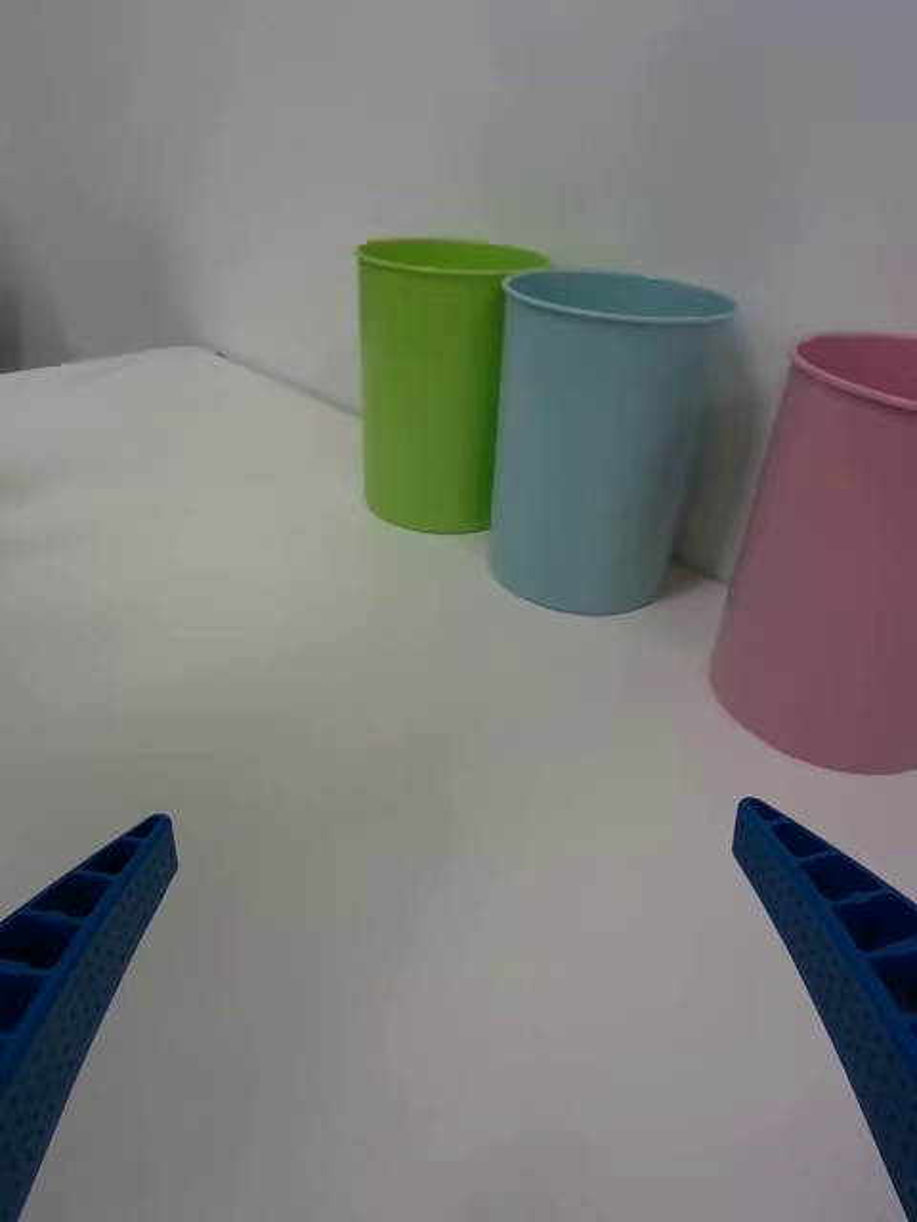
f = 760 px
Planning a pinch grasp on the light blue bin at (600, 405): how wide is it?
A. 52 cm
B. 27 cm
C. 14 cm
C

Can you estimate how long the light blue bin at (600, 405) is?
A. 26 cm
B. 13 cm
A

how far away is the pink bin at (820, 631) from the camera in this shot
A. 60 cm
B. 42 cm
B

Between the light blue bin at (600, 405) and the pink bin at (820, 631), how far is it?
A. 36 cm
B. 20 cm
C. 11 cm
B

